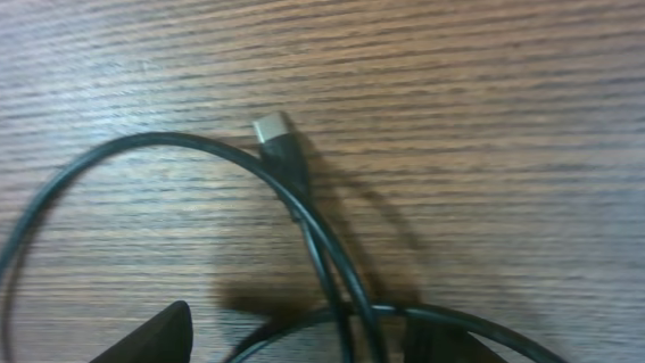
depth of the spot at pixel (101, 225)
Judging by eye, the spot at pixel (101, 225) is 10.5 centimetres from the camera.
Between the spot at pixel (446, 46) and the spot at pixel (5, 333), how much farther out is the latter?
The difference in camera distance, the spot at pixel (5, 333) minus the spot at pixel (446, 46), is 2.2 centimetres.
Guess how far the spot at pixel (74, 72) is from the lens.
The distance between the camera and the spot at pixel (74, 72) comes out to 10.1 centimetres.
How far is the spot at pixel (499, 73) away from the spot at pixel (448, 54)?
The spot at pixel (499, 73) and the spot at pixel (448, 54) sit about 1.3 centimetres from each other.
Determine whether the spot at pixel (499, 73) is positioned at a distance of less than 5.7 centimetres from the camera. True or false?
False.
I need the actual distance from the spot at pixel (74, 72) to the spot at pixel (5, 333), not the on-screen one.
In the real scene, the spot at pixel (74, 72) and the spot at pixel (5, 333) are separated by 8.7 centimetres, point to point.
